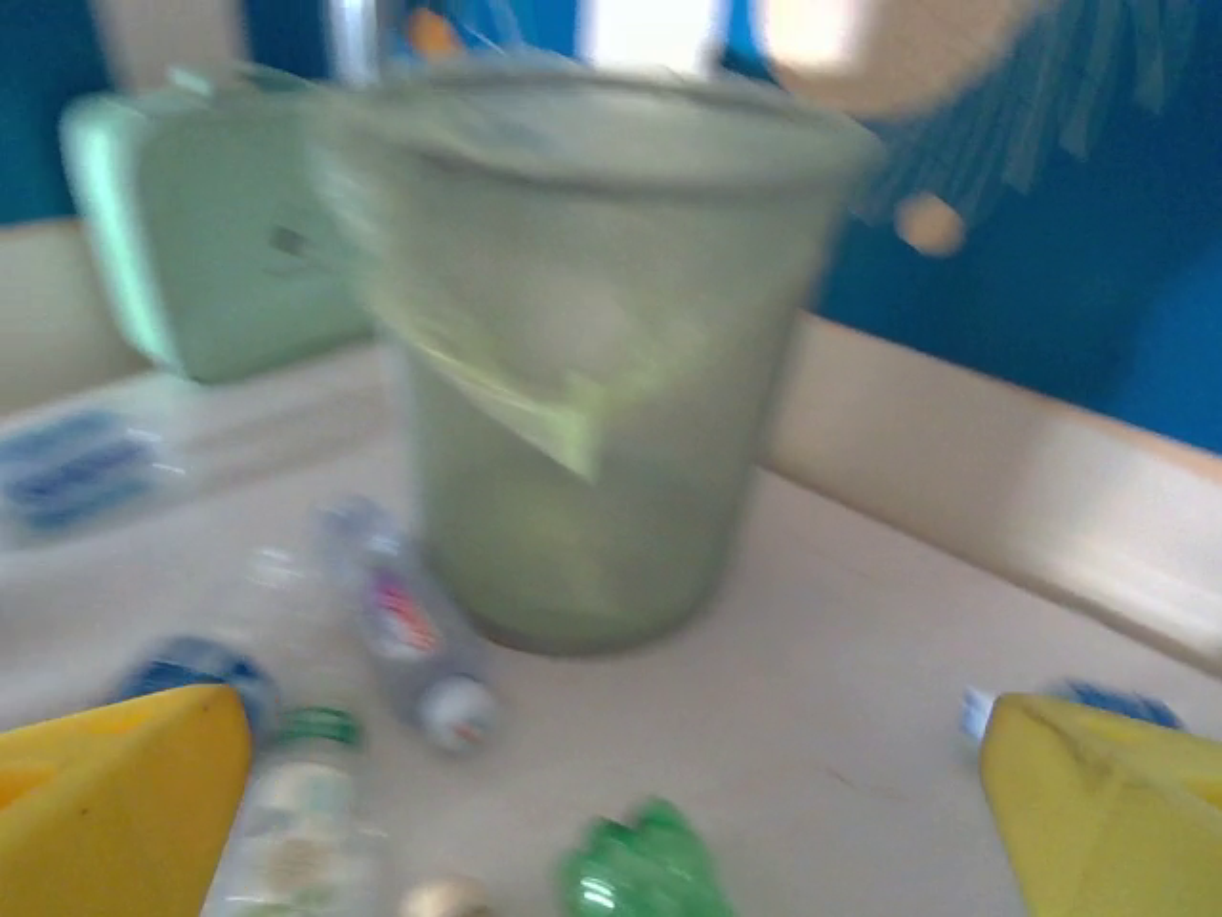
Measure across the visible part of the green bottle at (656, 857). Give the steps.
Real size ≈ 5.6 cm
Edge pixels: (568, 857), (709, 857)
Size in the image = 709 - 568 = 141 px
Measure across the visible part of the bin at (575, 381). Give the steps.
Real size ≈ 36.3 cm
Edge pixels: (528, 649), (606, 74)
Size in the image = √((606 - 528)² + (649 - 74)²) = 580 px
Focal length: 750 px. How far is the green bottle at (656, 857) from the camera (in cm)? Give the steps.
Distance = focal length · real size / size in the image = 750 · 5.6 / 141 = 29.8 cm
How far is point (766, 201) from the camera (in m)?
0.276
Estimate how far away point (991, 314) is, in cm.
50.4
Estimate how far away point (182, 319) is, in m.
0.610
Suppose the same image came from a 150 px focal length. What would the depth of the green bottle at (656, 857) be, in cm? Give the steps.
Distance = focal length · real size / size in the image = 150 · 5.6 / 141 = 6.0 cm
